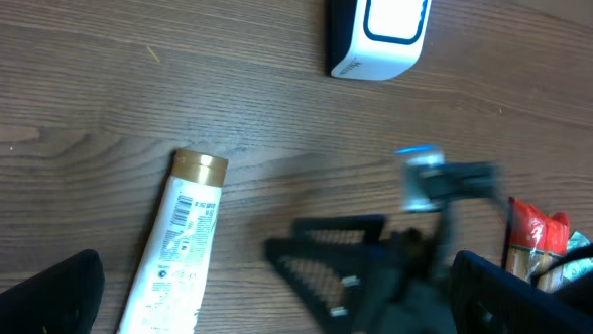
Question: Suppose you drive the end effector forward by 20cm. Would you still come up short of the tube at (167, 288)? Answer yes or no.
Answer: no

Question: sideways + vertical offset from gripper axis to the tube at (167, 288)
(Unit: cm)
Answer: left: 9.0cm; down: 15.8cm

